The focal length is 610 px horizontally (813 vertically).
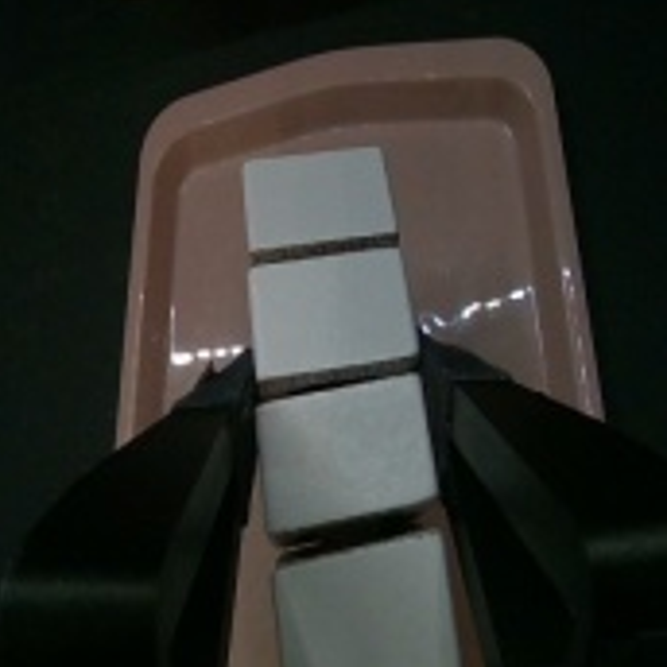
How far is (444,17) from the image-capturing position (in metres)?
0.229

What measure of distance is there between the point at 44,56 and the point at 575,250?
0.734ft

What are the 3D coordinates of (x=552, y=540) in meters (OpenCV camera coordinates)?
(0.029, 0.021, 0.083)

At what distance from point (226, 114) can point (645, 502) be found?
0.581 feet

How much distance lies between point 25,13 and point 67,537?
0.828ft

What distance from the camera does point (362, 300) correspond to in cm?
13.3

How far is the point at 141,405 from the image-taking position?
0.200 m

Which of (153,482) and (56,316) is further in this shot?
(56,316)

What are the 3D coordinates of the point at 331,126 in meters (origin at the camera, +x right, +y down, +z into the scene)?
(-0.001, -0.057, 0.221)

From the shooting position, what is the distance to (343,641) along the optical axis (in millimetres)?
115

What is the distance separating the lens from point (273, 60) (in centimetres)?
23.7

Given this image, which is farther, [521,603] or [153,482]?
[521,603]

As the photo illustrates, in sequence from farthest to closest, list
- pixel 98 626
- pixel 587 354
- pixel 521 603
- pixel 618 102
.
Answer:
pixel 618 102 → pixel 587 354 → pixel 521 603 → pixel 98 626

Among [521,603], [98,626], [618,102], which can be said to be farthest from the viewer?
[618,102]

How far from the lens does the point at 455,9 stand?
0.229m

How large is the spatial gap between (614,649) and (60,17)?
277mm

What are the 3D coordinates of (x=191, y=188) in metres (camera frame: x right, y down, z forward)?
(-0.053, -0.041, 0.226)

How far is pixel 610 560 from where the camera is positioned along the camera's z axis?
74 millimetres

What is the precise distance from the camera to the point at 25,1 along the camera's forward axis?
0.876 ft

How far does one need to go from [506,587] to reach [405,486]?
0.023m

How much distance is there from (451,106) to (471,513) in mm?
128

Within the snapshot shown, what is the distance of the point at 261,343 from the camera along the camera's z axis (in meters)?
0.129
